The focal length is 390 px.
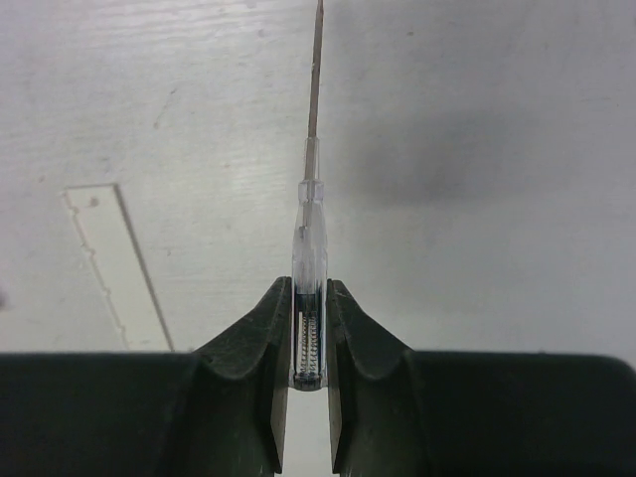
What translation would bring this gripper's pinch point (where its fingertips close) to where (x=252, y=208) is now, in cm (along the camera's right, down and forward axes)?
(-2.9, -3.3, 4.9)

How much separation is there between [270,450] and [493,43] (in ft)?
0.551

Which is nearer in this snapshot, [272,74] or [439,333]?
[272,74]

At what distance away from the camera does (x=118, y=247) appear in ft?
0.694

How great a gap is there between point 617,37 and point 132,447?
0.682ft

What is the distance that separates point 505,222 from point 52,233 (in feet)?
0.784

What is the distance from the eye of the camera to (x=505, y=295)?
215 millimetres

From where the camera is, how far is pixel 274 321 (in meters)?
0.097

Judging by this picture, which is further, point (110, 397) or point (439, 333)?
point (439, 333)

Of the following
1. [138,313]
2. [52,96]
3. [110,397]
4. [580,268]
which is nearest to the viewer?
[110,397]

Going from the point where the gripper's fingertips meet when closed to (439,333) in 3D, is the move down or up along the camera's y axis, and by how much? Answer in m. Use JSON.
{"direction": "down", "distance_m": 0.038}

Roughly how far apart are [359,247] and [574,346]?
0.145 m

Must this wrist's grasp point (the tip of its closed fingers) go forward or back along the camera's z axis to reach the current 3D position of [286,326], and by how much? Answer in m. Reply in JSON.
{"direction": "back", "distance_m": 0.049}

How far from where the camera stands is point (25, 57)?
17.0cm

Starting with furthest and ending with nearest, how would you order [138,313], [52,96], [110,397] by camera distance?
1. [138,313]
2. [52,96]
3. [110,397]

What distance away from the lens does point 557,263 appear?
0.669ft

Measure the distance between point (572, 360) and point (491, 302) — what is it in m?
0.200

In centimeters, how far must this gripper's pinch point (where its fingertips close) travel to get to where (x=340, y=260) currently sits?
6.3

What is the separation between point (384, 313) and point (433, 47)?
5.45 inches

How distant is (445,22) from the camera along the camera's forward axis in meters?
0.156

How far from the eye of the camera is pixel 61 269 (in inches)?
8.74

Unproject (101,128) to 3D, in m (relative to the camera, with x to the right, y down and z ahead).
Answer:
(-0.101, -0.051, 0.183)

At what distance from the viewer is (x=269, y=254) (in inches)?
8.29

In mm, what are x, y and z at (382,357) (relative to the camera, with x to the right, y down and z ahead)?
(13, 23, 74)

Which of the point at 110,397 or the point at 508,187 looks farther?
the point at 508,187

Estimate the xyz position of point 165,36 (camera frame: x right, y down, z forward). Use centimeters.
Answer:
(-6.3, -8.5, 16.3)

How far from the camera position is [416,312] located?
22.3cm
